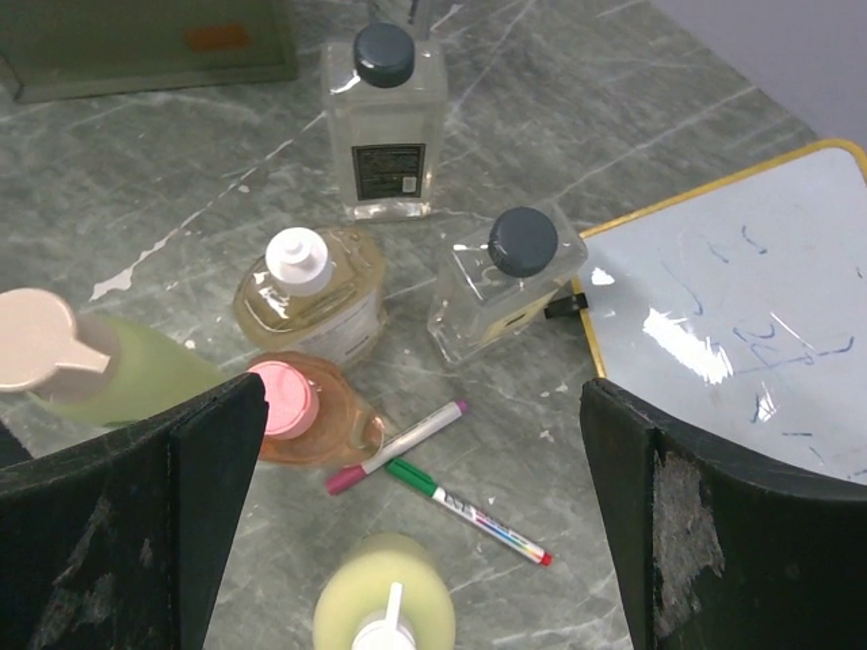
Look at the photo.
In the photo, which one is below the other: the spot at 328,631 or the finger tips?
the spot at 328,631
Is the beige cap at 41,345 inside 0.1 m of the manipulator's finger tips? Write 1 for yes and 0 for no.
0
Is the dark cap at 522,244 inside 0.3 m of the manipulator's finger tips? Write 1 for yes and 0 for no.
1
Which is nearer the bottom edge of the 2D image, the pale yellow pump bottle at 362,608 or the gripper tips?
the pale yellow pump bottle at 362,608
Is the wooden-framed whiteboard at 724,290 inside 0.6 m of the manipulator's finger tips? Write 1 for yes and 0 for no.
1
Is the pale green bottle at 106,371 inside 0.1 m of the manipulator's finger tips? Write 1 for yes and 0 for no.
0
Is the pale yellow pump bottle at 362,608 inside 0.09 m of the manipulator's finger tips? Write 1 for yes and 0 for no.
0
